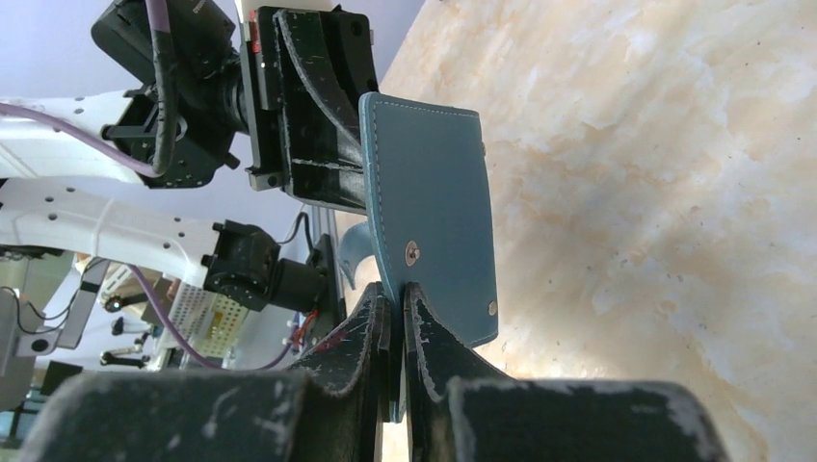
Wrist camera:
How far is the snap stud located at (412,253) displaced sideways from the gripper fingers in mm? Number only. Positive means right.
+5
